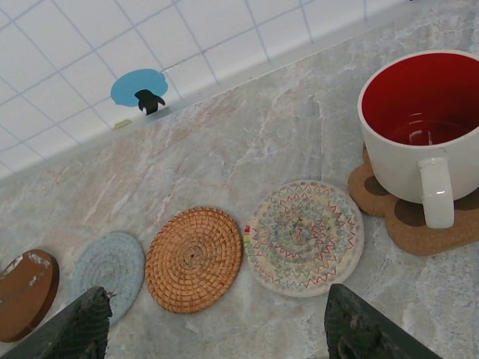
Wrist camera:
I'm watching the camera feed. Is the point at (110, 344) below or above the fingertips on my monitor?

below

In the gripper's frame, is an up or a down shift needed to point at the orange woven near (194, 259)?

down

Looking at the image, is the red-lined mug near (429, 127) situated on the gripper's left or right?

right

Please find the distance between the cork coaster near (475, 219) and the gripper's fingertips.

9.8 inches

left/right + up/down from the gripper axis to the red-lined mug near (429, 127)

7.0 inches right, then 1.0 inches down

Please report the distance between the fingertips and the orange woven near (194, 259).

10.3 inches

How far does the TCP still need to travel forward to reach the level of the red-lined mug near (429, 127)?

8.6 inches

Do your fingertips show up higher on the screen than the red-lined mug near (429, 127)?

no

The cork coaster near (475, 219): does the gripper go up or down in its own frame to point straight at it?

down

